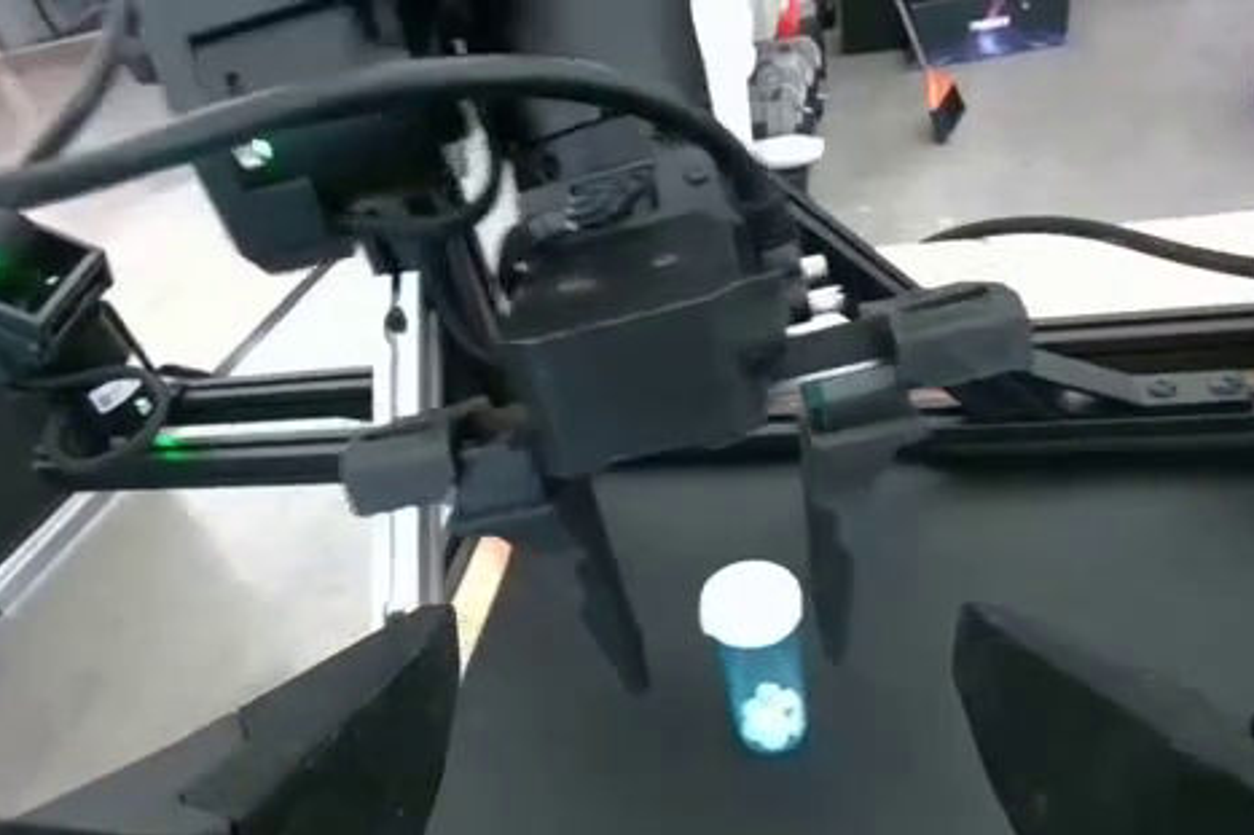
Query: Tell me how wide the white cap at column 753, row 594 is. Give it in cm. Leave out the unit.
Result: 2.7
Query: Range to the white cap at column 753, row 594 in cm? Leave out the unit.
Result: 23.4
